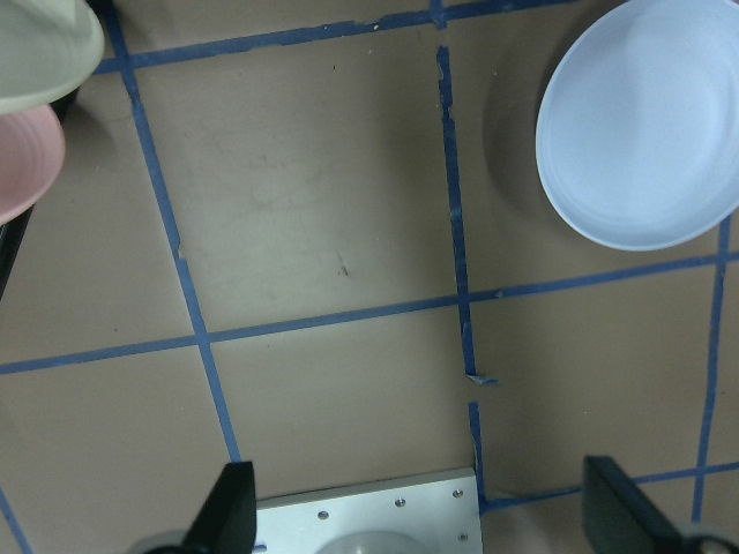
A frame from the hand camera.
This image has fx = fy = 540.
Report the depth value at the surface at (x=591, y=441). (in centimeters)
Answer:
The camera is 55.4 centimeters from the surface at (x=591, y=441).
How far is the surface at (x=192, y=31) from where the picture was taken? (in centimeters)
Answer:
Around 40.1 centimeters.
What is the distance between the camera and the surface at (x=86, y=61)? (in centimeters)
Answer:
Roughly 33.6 centimeters from the viewpoint.
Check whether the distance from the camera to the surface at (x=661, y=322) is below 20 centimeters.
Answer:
no
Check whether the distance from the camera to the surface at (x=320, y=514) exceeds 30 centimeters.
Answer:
yes
